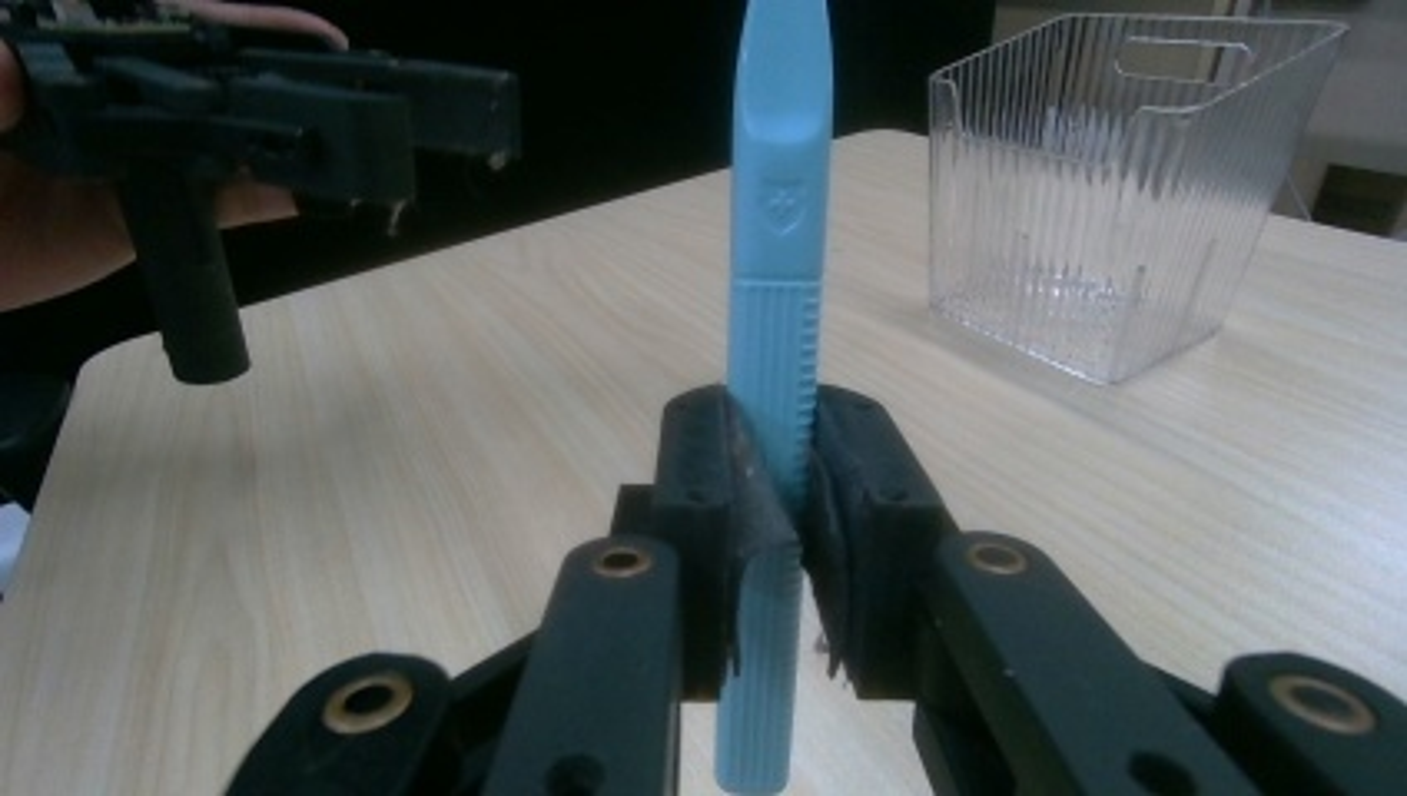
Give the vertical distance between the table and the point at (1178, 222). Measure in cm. 6.7
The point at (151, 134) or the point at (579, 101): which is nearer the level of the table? point at (579, 101)
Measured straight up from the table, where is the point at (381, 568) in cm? 0.0
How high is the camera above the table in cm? 17.1
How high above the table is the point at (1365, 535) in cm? 0.0
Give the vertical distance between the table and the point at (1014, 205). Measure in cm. 6.2
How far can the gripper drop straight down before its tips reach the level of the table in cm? 10.1
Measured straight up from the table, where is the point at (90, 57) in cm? 15.4
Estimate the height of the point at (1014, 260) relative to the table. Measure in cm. 4.0
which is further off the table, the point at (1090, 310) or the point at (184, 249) point at (184, 249)
